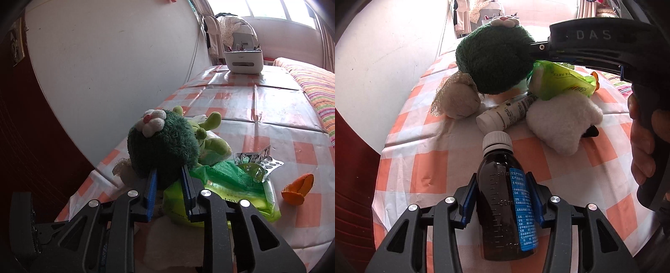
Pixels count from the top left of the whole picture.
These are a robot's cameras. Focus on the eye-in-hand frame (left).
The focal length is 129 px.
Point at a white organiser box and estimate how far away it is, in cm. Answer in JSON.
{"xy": [243, 61], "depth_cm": 44.5}
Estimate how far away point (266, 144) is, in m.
0.189
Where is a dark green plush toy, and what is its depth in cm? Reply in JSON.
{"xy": [163, 146], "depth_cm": 11.4}
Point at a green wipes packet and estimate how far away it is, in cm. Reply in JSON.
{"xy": [230, 184], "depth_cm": 11.8}
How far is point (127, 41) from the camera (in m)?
0.501
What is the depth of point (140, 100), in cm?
64.4
